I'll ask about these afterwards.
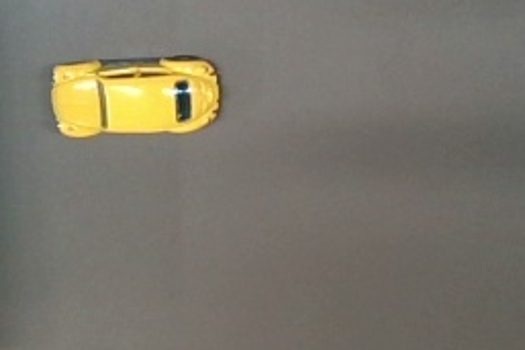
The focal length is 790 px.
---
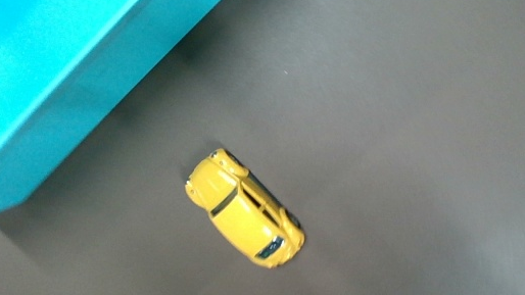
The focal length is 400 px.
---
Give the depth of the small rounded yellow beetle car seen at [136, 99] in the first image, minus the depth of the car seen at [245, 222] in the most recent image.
7.2 inches
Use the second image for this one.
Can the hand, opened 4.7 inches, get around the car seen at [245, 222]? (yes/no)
yes
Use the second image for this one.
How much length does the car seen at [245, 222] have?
4.1 inches
